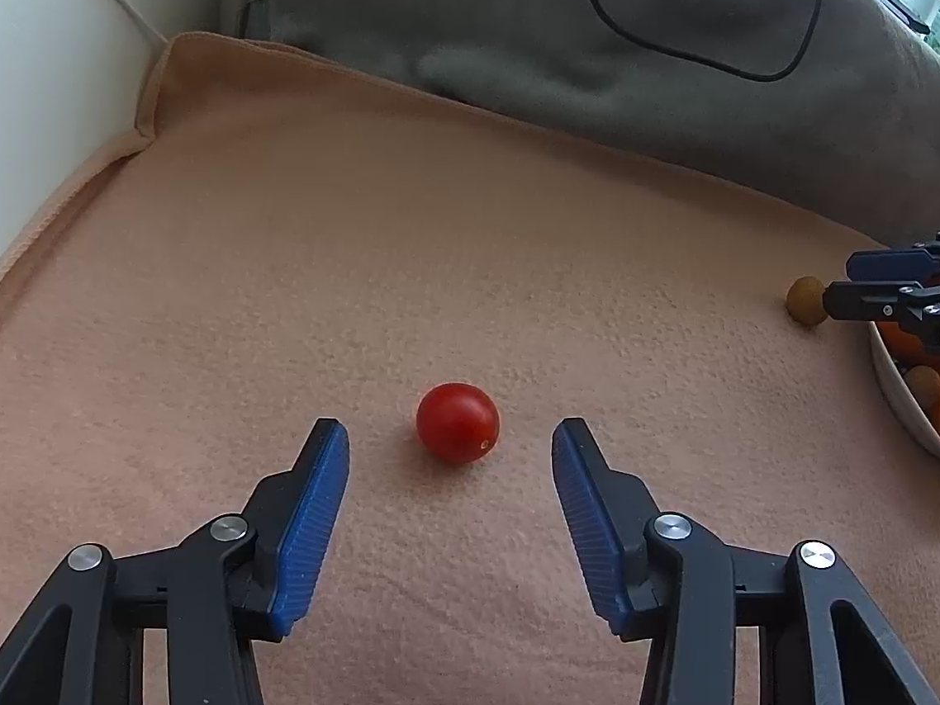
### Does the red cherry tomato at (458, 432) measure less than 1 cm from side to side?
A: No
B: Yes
A

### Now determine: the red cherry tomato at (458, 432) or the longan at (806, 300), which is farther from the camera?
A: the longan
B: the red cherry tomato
A

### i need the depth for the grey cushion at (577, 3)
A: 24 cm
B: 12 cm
A

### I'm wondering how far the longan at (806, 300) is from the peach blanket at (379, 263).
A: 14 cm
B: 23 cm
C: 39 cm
B

